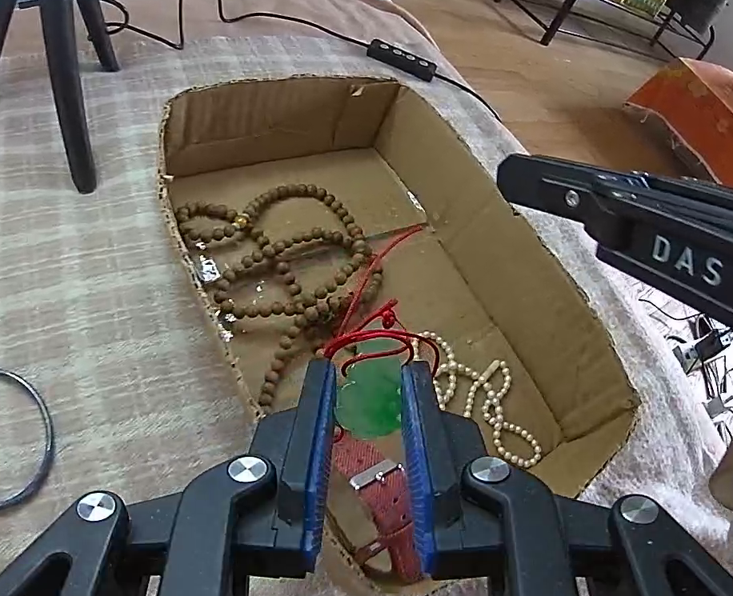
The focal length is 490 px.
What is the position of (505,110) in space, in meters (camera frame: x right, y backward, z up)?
(0.354, -1.149, 0.470)

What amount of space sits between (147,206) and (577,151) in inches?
45.85

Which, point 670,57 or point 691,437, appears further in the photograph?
point 670,57

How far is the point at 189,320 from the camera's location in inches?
9.45

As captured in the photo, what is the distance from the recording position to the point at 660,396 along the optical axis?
0.316 m

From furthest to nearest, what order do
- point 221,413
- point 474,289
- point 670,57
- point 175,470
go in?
point 670,57
point 474,289
point 221,413
point 175,470

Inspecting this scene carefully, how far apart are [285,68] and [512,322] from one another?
27.9 cm

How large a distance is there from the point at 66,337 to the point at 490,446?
0.223 metres

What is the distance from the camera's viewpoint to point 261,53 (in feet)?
1.261

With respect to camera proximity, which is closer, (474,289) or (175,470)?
(175,470)

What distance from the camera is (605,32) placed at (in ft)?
6.511

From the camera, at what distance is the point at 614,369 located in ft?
0.766

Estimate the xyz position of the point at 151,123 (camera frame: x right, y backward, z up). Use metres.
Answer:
(-0.150, -0.304, 0.118)

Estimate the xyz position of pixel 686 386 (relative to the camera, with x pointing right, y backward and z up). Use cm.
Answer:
(25.9, -33.6, -7.9)

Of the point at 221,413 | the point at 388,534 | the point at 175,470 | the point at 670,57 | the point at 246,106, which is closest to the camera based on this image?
the point at 388,534

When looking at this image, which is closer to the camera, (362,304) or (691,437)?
(362,304)

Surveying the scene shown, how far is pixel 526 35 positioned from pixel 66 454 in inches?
72.20

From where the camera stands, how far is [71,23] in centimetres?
21.0

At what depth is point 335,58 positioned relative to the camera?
1.359ft

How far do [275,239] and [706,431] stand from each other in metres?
0.362

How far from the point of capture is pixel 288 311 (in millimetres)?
245

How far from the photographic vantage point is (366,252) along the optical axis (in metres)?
0.283

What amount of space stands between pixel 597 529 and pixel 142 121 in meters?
0.343
